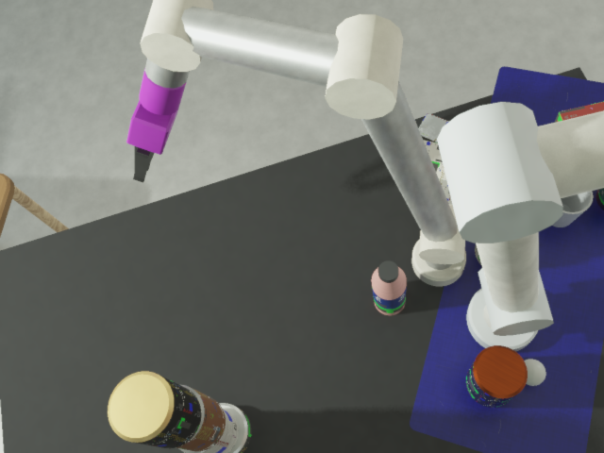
The estimated depth of the ball seen at column 534, row 372 from the camera is 92.5 cm.
In this image, the depth of the can seen at column 496, row 376 is roughly 86.4 cm.
Pixel column 228, row 434 is at a depth of 90.1 cm.
The estimated depth of the bottle seen at column 389, row 288 from the camera is 91.9 cm.
The camera is separated from pixel column 371, row 16 by 57.6 cm.
The depth at pixel column 310, row 157 is 117.1 cm.
Relative to the camera, pixel column 66, row 269 sits at a depth of 115.1 cm.
The range from the camera to pixel column 512, row 378 is 85.9 cm.
